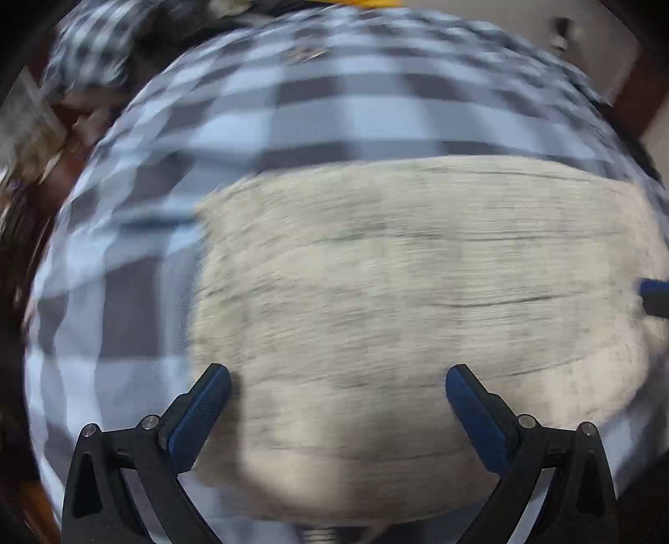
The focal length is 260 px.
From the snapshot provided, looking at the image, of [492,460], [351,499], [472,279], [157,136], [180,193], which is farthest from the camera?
[157,136]

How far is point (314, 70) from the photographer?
247 mm

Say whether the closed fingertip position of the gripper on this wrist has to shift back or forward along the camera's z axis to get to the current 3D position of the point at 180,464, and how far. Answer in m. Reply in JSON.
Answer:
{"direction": "back", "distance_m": 0.073}

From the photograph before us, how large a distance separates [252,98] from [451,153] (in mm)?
227

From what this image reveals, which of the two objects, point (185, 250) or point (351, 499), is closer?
point (351, 499)

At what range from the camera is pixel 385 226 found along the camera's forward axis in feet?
0.493

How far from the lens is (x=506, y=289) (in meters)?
0.141

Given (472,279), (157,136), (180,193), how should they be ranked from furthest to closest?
1. (157,136)
2. (180,193)
3. (472,279)

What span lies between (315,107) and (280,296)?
20.2cm

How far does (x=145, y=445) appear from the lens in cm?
5.1

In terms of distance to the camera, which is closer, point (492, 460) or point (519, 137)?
point (492, 460)

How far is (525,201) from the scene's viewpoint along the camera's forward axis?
0.163 meters

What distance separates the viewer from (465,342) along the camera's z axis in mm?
130

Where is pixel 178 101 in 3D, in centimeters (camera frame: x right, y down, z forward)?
(-22.8, -27.0, 24.0)

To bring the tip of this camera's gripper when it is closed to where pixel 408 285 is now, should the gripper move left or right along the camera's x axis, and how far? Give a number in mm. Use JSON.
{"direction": "right", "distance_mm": 39}

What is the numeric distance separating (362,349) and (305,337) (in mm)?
31

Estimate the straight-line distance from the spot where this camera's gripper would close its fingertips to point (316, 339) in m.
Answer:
0.015

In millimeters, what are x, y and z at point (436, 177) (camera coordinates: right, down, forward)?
(71, -82, 166)

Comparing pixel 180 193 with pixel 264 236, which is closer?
pixel 264 236

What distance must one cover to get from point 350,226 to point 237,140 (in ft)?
0.493

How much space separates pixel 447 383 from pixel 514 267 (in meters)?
0.096

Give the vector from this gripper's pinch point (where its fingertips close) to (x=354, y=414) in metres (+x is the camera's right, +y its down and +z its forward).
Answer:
(0.008, 0.029, -0.009)

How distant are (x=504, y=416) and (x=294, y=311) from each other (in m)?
0.110

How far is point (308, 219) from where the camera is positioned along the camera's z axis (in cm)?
15.1

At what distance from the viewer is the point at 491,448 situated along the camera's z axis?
65 mm

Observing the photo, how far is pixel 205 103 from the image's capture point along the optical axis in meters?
0.230

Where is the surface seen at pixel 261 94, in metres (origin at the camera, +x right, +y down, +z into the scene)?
(-0.090, -0.229, 0.229)
